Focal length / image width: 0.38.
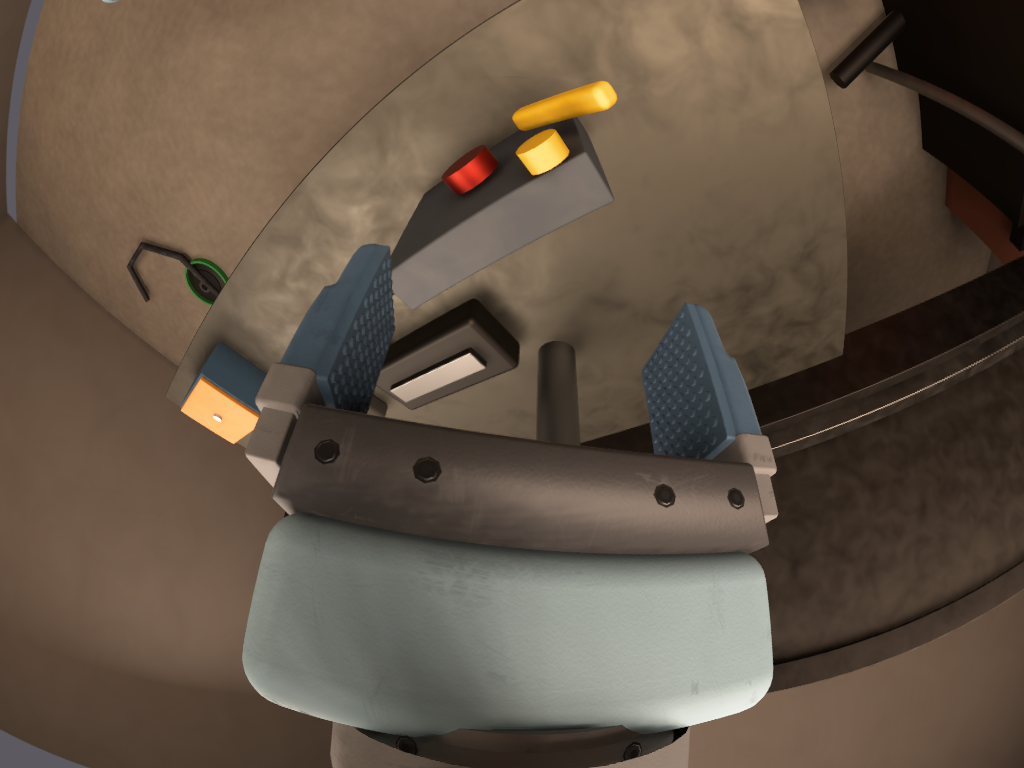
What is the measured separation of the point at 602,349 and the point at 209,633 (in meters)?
2.88

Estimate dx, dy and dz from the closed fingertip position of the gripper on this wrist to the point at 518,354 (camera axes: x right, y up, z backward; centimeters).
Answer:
(0.2, 1.7, -41.1)

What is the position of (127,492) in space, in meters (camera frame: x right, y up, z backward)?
(-2.386, -0.673, -1.522)

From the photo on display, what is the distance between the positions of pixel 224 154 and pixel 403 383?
52.89 inches

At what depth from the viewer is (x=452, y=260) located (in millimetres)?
270

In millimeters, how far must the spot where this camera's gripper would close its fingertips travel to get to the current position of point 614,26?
317

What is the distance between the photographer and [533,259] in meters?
0.45

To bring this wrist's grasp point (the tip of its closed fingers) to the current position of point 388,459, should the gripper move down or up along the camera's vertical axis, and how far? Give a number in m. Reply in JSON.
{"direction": "down", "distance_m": 0.036}

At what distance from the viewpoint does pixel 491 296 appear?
0.50 metres

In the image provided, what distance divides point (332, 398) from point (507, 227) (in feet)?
0.65

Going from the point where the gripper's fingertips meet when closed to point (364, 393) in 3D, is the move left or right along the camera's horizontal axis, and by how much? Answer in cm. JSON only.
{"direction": "left", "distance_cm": 5.0}

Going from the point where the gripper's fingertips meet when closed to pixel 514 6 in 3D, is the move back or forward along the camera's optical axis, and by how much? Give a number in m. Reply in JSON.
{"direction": "forward", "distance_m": 0.096}

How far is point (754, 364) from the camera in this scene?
564mm

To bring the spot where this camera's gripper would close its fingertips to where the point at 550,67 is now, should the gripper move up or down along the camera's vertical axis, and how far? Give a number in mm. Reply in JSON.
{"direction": "up", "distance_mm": 262}

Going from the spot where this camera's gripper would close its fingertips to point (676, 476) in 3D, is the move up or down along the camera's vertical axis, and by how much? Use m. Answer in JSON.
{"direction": "down", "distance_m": 0.042}

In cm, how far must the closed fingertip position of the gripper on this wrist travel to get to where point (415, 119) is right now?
31.7

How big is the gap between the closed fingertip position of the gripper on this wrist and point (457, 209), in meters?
0.18

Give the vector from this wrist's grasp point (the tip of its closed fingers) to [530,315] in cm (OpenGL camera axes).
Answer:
(1.8, 6.8, -39.1)

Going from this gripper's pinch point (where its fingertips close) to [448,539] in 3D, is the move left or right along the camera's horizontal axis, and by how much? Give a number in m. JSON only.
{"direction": "left", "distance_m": 0.017}

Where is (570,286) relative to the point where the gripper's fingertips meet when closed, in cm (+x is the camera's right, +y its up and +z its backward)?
(6.6, 9.9, -34.8)
